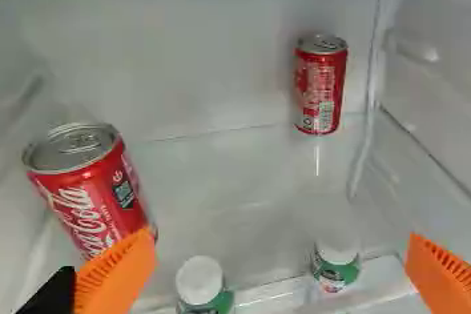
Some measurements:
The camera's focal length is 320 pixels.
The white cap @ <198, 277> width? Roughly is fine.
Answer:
4 cm
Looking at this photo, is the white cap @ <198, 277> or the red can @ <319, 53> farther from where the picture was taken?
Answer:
The red can
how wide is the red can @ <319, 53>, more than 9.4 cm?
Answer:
No
